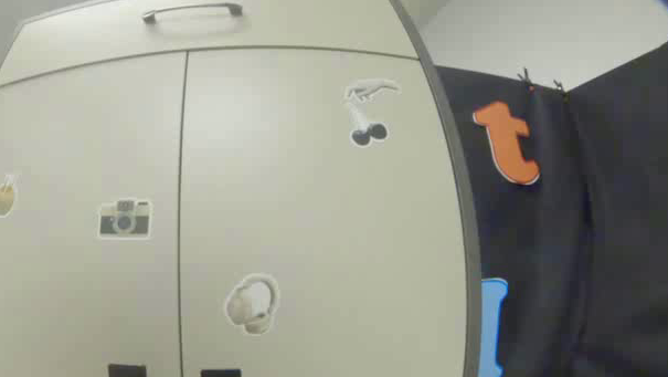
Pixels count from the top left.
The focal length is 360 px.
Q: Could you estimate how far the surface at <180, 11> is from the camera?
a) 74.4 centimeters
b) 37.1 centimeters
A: b) 37.1 centimeters
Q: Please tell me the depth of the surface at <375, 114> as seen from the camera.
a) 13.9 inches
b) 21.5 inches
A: a) 13.9 inches
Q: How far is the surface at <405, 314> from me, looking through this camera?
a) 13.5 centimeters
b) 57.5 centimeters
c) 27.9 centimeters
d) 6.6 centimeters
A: c) 27.9 centimeters
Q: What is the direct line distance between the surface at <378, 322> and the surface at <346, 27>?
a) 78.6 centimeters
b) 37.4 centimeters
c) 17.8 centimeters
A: b) 37.4 centimeters
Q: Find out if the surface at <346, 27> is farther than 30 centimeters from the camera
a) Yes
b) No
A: a) Yes
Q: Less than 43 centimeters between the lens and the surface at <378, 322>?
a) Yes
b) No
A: a) Yes
